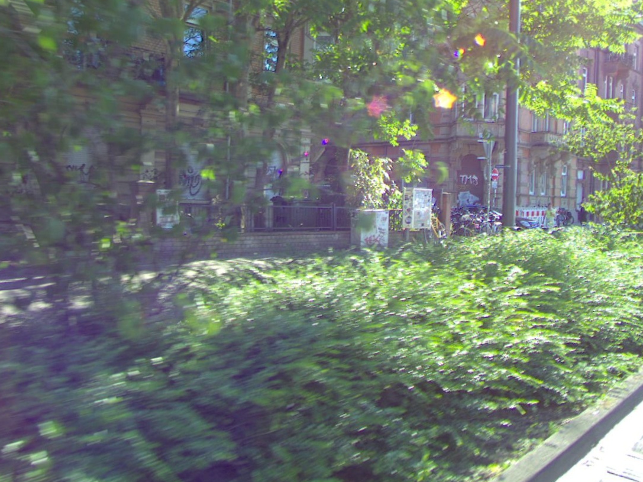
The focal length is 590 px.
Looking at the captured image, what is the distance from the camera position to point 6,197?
10.2 ft

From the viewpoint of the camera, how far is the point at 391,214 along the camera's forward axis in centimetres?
1679

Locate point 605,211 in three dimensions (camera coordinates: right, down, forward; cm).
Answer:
(548, -59, 1262)

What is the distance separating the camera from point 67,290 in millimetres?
7476

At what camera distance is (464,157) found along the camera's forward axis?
3434 cm

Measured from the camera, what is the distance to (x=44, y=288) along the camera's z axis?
749 cm

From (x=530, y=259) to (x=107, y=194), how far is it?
4409 millimetres

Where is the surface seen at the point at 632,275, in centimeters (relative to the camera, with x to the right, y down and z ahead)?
(338, 35, 722)

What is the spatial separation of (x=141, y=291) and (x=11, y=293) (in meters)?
1.66

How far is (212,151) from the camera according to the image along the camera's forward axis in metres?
2.98

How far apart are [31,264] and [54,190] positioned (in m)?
0.42

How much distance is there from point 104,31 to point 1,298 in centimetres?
501

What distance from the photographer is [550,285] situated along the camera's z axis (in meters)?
5.75

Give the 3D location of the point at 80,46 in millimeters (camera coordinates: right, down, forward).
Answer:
(-1424, -1108, 3242)

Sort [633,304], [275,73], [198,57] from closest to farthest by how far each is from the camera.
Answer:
[198,57] → [275,73] → [633,304]

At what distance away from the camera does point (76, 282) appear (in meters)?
8.11

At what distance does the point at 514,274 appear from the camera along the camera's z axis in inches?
202

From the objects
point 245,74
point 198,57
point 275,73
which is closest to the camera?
point 198,57

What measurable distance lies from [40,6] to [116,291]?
6024 millimetres

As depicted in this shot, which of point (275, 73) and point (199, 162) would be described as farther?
point (275, 73)

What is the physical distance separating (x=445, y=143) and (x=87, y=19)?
32862mm

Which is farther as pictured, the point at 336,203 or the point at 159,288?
the point at 336,203

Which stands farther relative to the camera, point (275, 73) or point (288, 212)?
point (288, 212)
